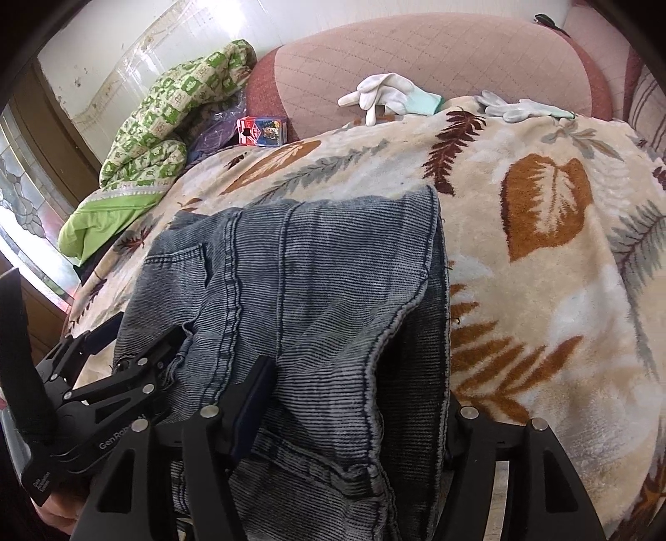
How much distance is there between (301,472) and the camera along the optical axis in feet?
0.259

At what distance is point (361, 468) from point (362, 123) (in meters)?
0.432

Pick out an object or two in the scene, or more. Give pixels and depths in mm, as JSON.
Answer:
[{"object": "pants", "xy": [312, 271], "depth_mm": 117}]

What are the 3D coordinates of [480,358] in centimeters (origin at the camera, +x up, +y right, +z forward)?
(-3.4, 7.4, 11.6)

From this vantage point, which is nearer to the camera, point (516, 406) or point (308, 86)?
point (516, 406)

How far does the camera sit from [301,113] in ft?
1.215

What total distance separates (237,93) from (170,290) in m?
0.513

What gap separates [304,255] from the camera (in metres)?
0.117

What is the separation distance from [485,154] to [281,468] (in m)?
0.296

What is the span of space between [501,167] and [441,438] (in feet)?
0.772

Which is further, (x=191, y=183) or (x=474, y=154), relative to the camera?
(x=191, y=183)

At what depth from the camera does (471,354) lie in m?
0.118

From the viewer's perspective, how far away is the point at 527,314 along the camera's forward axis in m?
0.117

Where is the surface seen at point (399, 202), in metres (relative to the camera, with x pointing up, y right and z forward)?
(0.040, 0.027, 0.104)

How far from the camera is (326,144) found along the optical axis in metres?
0.324

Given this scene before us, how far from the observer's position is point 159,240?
0.185 meters

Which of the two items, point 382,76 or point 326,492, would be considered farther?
point 382,76

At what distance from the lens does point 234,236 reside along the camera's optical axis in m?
0.136
